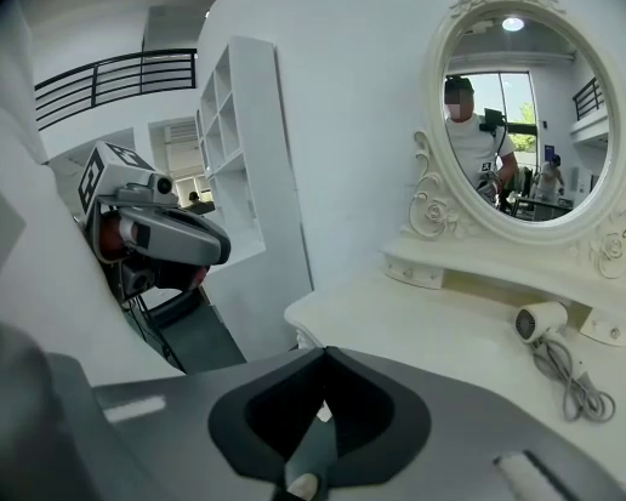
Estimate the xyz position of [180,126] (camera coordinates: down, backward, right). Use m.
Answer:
(-2.005, -2.341, -2.150)

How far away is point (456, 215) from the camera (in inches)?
16.65

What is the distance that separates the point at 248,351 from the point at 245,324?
20.4 cm

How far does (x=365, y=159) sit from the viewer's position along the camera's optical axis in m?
0.65

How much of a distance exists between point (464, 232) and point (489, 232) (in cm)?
7.1

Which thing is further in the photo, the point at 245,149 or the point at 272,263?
the point at 272,263

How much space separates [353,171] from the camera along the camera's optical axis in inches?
27.99

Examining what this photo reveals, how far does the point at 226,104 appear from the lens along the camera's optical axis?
845mm

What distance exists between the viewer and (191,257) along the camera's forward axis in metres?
0.13

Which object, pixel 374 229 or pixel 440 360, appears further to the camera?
pixel 374 229

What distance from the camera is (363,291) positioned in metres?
0.50

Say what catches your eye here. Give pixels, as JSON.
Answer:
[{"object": "hair dryer", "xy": [542, 322]}]

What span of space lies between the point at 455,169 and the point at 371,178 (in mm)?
317

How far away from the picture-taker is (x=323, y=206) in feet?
3.04

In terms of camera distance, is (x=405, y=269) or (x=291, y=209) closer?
(x=405, y=269)

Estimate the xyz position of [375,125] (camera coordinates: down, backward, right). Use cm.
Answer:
(-44.8, -56.6, 21.3)

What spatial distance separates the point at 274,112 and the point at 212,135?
2.270ft

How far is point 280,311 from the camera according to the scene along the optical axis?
44.56 inches
